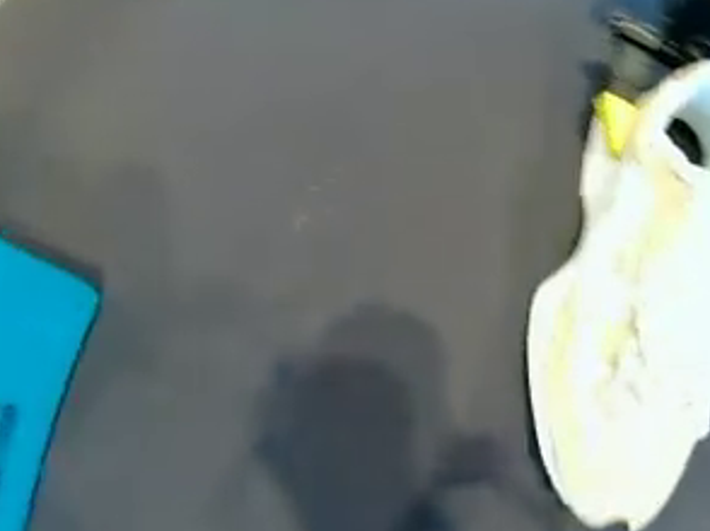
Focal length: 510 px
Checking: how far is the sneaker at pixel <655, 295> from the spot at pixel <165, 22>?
It comes to 15.9 in.
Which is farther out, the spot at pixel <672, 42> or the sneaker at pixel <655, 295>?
That would be the spot at pixel <672, 42>.
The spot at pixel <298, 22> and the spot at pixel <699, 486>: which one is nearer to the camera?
The spot at pixel <699, 486> is closer.
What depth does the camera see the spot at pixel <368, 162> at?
I'd estimate 13.1 in.
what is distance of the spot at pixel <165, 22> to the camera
14.7 in.
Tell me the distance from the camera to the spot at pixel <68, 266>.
Close to 12.5 in.
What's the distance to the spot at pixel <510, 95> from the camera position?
Around 13.8 in.
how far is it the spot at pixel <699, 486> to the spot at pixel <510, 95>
Roughly 12.4 in.
